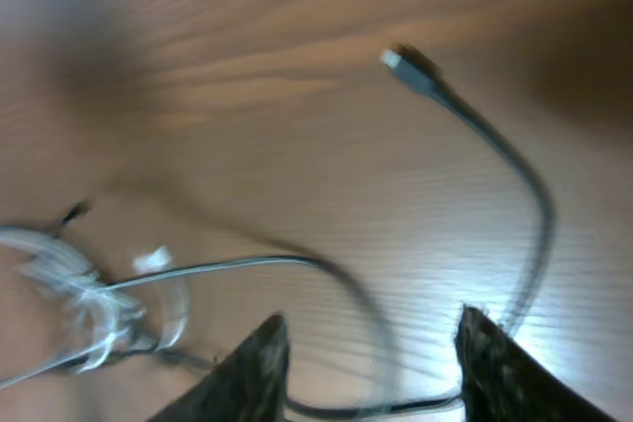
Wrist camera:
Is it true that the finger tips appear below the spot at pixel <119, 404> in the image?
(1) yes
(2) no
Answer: 2
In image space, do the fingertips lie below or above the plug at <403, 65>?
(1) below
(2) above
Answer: 1
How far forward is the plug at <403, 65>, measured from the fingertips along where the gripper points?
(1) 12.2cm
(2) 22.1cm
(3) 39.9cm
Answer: 1
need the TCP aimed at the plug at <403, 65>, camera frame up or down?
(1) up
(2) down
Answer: 1
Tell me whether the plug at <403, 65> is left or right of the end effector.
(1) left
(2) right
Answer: 2
